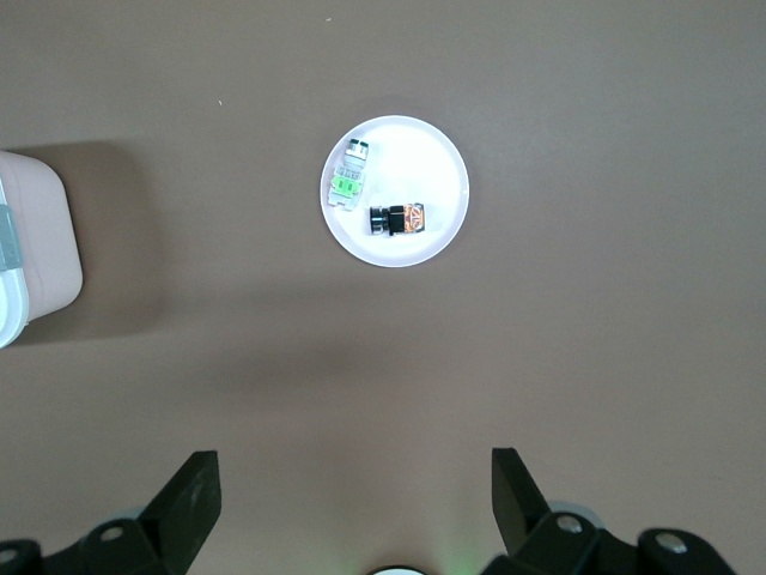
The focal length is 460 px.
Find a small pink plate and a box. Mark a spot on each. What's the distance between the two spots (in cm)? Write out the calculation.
Small pink plate: pixel (420, 150), depth ≈ 57.6 cm
Box: pixel (30, 240), depth ≈ 50.8 cm
Gap across the image ≈ 45.3 cm
Depth gap = 57.6 - 50.8 = 6.8 cm
Distance = sqrt(gap across the image^2 + depth gap^2) = sqrt(45.3^2 + 6.8^2) = 45.8 cm
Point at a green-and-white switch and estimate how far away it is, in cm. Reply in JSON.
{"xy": [350, 181], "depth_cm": 56.0}
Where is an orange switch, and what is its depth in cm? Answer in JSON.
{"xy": [400, 218], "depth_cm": 57.4}
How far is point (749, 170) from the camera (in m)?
0.57
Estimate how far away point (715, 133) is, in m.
0.56
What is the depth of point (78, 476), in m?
0.67
